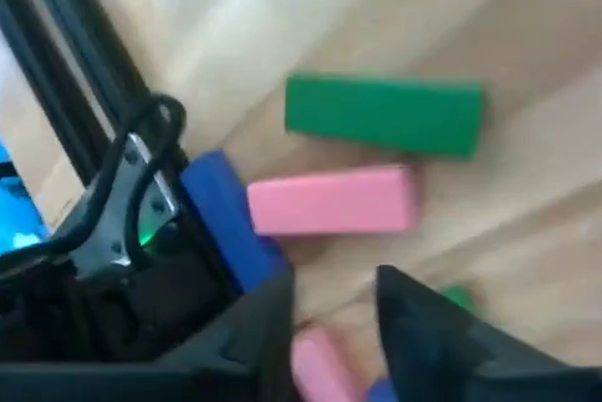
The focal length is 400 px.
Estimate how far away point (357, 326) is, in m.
0.21
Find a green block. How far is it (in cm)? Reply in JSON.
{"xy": [406, 116], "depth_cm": 15.1}
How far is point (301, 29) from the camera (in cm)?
17.9
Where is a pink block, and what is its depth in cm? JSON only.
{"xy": [356, 201], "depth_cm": 17.3}
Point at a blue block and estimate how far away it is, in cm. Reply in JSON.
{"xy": [251, 253], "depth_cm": 20.7}
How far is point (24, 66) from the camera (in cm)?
28.0
